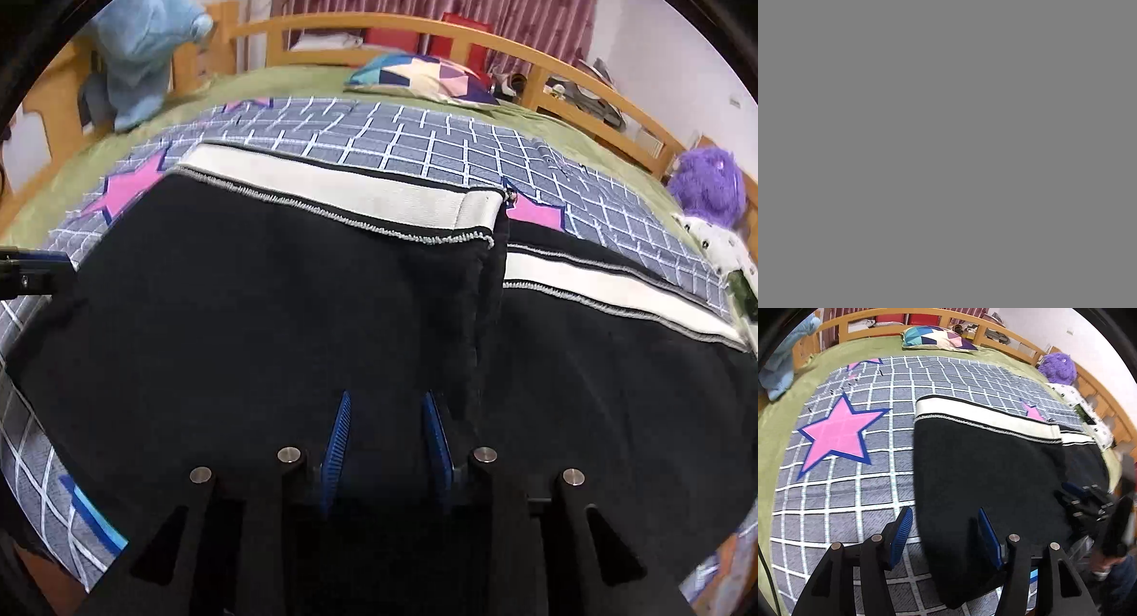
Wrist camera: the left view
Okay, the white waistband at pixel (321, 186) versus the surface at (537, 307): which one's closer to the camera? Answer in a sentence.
Of the white waistband at pixel (321, 186) and the surface at (537, 307), the camera is closer to the surface at (537, 307).
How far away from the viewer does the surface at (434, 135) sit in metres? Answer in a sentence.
The distance from the camera to the surface at (434, 135) is 0.353 meters.
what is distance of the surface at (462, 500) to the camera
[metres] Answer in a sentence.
From the viewpoint of this photo, the surface at (462, 500) is 0.061 meters away.
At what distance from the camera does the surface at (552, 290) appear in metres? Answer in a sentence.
Looking through the camera, the surface at (552, 290) is about 0.169 meters away.
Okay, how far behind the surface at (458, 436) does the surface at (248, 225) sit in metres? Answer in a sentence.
The surface at (248, 225) sits deeper in the scene than the surface at (458, 436), by 0.087 meters.
